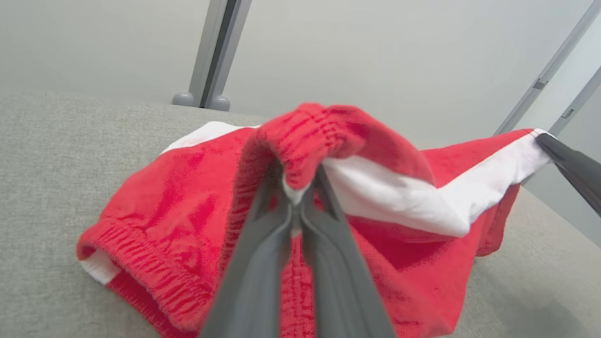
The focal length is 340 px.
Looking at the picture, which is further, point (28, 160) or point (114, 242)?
point (28, 160)

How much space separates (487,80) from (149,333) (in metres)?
1.09

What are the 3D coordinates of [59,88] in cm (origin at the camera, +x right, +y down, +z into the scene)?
(-40.1, -13.4, 55.0)

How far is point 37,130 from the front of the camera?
0.25 meters

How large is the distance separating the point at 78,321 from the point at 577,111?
1.40m

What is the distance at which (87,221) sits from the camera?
0.20 m

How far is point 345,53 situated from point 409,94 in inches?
9.93

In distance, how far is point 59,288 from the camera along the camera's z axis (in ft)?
0.55

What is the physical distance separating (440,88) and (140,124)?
0.84m

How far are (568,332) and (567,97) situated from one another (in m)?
1.08

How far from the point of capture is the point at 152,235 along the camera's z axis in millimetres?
190

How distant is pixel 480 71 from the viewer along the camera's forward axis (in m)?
0.95

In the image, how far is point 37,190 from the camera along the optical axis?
0.21 m

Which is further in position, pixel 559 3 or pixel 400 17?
pixel 559 3

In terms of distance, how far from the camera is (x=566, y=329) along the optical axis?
298 mm

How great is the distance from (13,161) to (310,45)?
58.0cm

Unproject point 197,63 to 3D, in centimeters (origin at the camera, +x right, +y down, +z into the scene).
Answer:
(-19.3, -19.7, 62.4)

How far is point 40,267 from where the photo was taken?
17.2cm

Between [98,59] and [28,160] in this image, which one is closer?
[28,160]

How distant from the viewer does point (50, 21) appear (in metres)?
0.49

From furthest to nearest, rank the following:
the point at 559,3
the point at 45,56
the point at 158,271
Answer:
the point at 559,3, the point at 45,56, the point at 158,271

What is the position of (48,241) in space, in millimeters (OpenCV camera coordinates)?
(-136, 40, 184)

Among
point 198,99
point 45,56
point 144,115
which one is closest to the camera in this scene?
point 144,115
